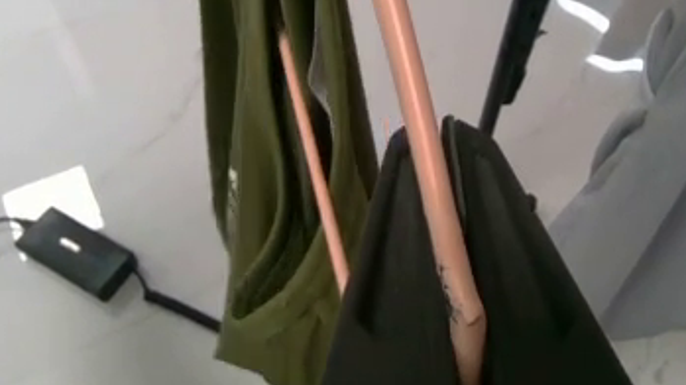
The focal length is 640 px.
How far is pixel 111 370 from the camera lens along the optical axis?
3.723 ft

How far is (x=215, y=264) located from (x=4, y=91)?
2.113ft

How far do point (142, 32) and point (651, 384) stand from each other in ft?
4.41

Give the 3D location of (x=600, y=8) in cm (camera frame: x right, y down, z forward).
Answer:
(64.6, -46.2, 152.5)

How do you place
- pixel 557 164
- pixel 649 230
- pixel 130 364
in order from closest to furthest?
pixel 649 230 < pixel 130 364 < pixel 557 164

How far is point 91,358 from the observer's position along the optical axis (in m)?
1.14

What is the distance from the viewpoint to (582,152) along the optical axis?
1386mm

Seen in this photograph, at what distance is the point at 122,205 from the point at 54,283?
0.19 m

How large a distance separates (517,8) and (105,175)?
3.077 feet

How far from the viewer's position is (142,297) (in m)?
1.21

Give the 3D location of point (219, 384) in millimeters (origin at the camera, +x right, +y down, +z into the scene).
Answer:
(-213, 330, 1132)

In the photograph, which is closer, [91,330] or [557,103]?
[91,330]

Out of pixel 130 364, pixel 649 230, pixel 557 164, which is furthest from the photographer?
pixel 557 164

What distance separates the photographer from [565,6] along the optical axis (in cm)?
160.2

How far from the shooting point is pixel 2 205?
128.6 cm

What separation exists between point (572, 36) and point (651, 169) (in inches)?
48.45

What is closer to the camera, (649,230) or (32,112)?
(649,230)

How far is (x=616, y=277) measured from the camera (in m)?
0.56

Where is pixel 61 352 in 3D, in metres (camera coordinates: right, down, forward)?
(-0.488, 0.277, 1.147)

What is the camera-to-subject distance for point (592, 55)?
1.53 meters

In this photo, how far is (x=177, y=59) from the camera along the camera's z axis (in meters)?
1.51

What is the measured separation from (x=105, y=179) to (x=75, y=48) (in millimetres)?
386

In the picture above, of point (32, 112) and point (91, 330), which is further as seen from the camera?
point (32, 112)
